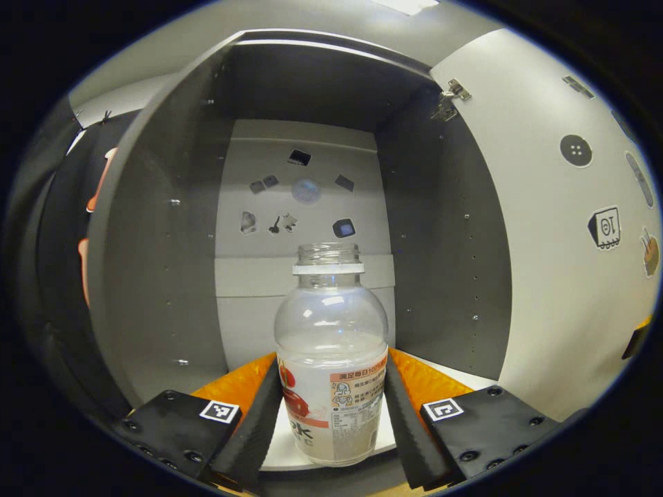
Nearer to camera: the spot at (x=141, y=255), or the bottle at pixel (x=331, y=359)?
the bottle at pixel (x=331, y=359)
Distance of the spot at (x=461, y=232) from the lens (inches)?
~11.2 inches
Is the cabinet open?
Yes, the cabinet is open.
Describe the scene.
A gripper with orange and black jaws holds a clear plastic bottle with a printed label in front of an open, dark-walled cabinet. Small stickers decorate the cabinet's back panel, and more are on the white door at the right. The view is a round fisheye image with black corners.
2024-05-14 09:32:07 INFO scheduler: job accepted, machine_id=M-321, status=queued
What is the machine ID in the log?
The machine ID in the log is M-321.
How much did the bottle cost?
I can't tell the bottle's price from the photo.
Quick one: depth of the spot at (x=242, y=157) (inches)?
~16.1 inches
